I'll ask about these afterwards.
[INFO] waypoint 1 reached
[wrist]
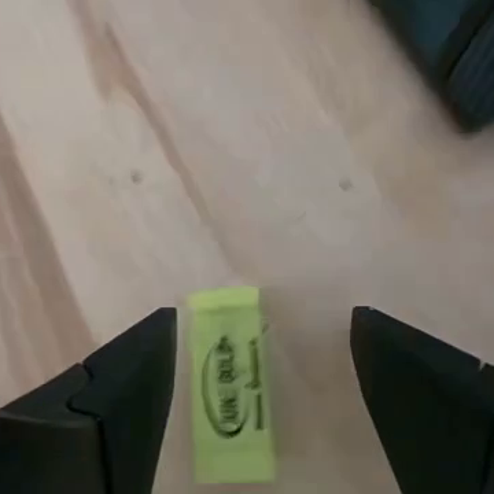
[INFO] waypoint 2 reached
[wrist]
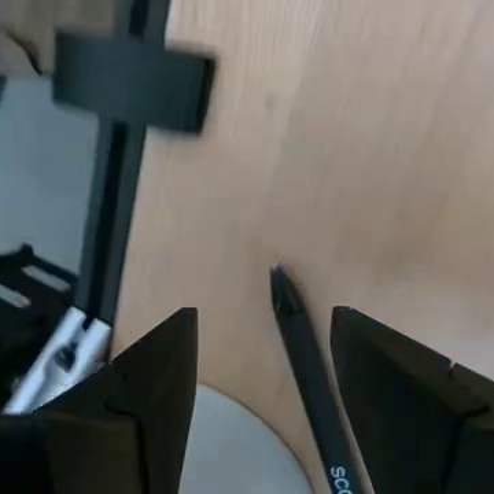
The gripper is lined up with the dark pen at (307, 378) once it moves 16 millimetres to the right and 27 millimetres down.
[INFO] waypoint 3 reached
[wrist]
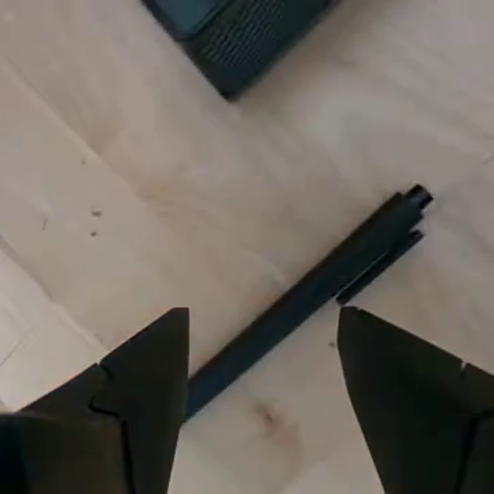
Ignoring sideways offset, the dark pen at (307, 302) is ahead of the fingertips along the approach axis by 22 millimetres.
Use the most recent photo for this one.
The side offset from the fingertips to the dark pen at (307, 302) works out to 15 millimetres to the right.
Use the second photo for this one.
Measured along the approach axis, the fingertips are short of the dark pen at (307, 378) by 15 millimetres.
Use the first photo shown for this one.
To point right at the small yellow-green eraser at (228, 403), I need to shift 8 millimetres to the left and 23 millimetres down.
